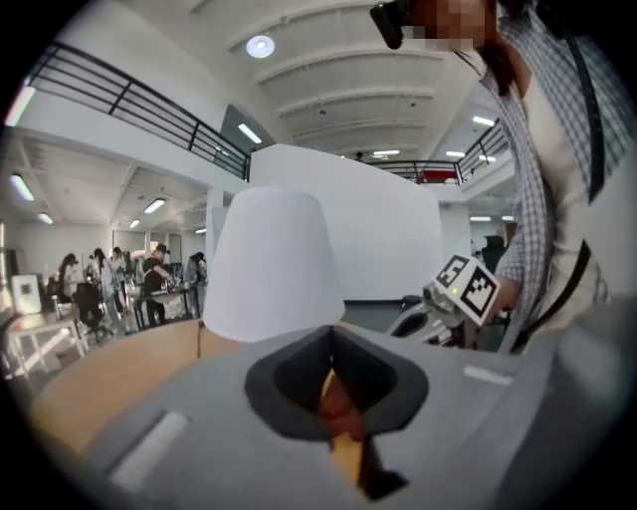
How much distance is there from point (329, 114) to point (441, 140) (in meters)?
3.545

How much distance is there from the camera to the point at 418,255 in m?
2.247

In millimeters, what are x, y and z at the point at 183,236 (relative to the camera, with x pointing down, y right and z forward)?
(-613, -5036, 4248)

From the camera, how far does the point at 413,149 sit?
472.5 cm

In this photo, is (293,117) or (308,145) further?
(308,145)

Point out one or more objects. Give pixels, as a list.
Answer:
- shade (270, 269)

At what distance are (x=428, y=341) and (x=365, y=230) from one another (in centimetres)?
237.5

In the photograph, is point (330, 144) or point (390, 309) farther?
point (330, 144)

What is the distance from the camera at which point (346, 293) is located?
2506 millimetres

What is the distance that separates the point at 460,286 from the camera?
14.9 centimetres

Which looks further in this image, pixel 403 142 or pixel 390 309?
pixel 403 142

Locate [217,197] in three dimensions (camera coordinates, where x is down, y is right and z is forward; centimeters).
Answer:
(-96.7, -182.5, 219.2)

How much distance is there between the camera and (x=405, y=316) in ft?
0.770

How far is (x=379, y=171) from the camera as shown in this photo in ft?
7.590

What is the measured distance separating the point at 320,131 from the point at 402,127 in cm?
291.8

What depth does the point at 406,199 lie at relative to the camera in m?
2.250

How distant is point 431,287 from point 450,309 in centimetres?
5.0

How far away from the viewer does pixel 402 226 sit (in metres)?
2.286
